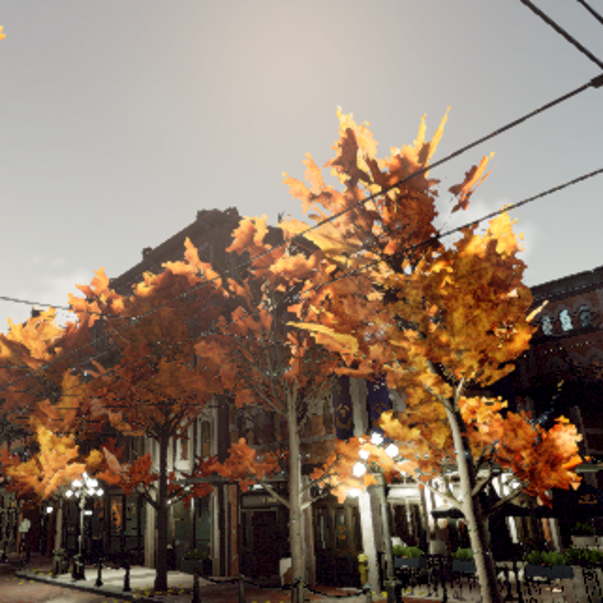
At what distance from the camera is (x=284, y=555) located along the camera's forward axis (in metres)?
20.6

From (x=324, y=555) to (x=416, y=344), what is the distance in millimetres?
10773

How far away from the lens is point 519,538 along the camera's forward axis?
2315 centimetres

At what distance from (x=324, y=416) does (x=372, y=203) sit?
29.7 ft

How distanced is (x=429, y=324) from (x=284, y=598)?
31.2 ft

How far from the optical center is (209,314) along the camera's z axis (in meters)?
21.2

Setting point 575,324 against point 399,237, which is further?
point 575,324

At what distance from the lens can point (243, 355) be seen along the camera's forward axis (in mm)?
15811

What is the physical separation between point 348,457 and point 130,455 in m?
16.4

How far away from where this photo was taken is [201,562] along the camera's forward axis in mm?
22164

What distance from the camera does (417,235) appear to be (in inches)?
474

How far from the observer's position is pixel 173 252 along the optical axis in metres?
28.4

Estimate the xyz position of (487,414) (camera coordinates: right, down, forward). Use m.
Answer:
(3.70, 2.24, 12.90)

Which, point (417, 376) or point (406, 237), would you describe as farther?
point (406, 237)

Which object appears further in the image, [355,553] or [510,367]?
[355,553]

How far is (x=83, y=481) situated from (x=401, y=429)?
15.0 metres

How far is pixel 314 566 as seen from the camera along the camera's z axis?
1944 cm

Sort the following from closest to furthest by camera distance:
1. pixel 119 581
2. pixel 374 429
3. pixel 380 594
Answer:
1. pixel 380 594
2. pixel 374 429
3. pixel 119 581

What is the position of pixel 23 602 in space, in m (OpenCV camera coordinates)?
(-8.45, 8.99, 18.02)

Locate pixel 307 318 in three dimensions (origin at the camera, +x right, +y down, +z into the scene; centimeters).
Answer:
(6, 43, 1733)

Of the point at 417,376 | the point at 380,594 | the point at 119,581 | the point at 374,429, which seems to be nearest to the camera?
the point at 417,376

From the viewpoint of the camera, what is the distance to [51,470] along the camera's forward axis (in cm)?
2437

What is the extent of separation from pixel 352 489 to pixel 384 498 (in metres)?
4.80
